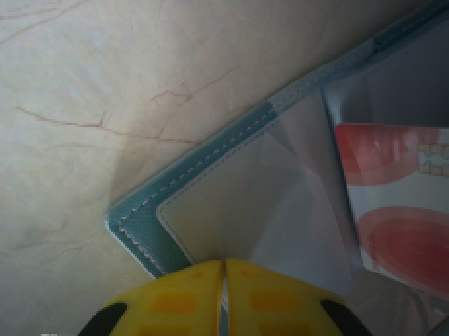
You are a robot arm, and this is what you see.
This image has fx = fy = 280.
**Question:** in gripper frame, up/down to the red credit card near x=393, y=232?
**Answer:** Up by 0.009 m

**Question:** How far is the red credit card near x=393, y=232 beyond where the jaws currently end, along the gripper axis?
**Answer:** 0.010 m

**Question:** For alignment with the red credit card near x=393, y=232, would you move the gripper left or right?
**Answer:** Right

